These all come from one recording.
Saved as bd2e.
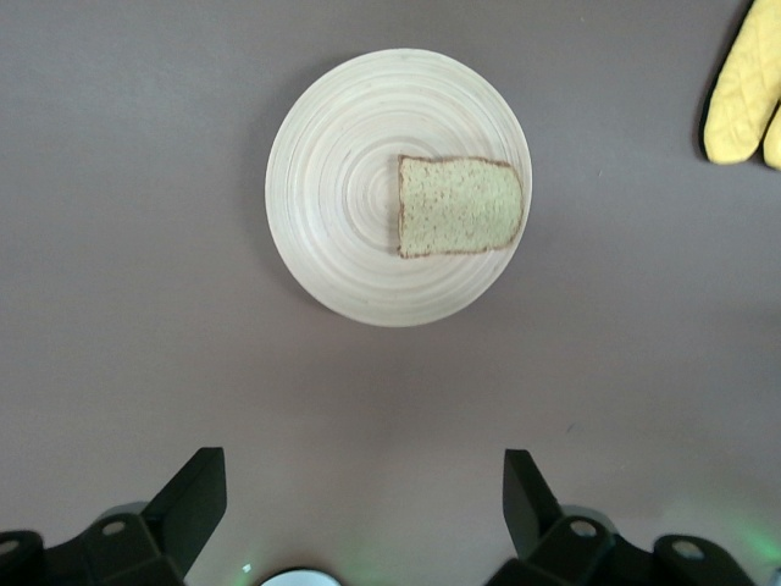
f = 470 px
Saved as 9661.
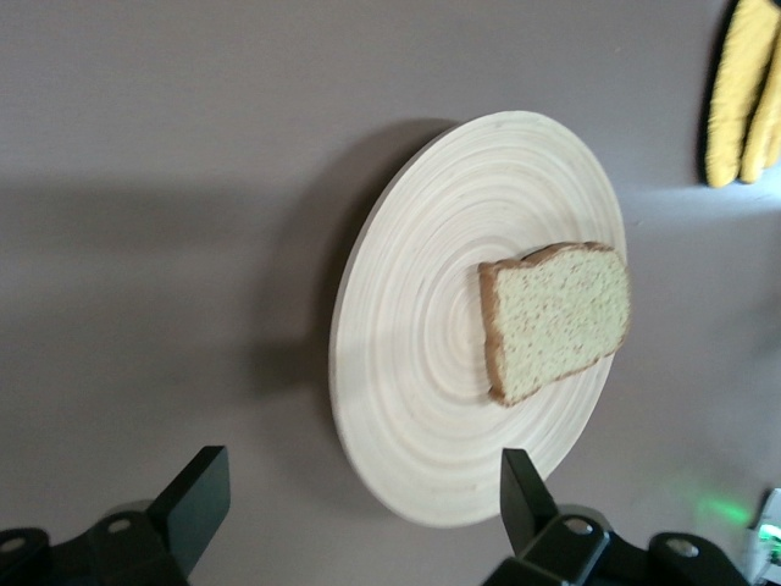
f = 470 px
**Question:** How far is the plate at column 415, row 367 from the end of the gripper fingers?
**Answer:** 16.7 cm

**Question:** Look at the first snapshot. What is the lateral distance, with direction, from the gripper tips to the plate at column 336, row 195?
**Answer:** Left 5.6 cm

